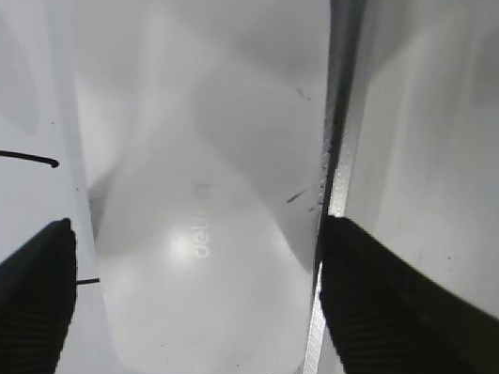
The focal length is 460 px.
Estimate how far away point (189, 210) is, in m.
0.120
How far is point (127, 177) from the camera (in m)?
0.118
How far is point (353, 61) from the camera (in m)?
0.136
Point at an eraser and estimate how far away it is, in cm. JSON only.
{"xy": [203, 151], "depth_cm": 11.3}
